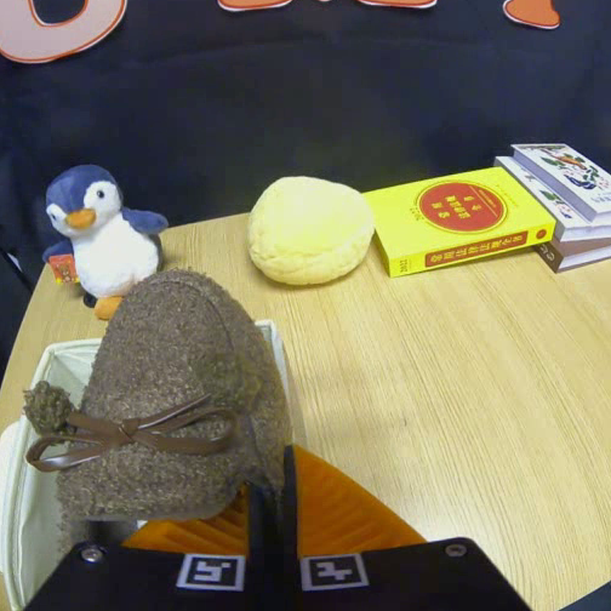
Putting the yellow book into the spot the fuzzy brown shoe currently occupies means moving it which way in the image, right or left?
left
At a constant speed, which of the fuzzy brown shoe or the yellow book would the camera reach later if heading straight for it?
the yellow book
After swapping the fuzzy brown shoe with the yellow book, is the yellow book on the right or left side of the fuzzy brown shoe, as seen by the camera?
left
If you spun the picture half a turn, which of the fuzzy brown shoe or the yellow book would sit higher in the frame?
the fuzzy brown shoe
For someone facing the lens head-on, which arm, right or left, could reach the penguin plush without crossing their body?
right
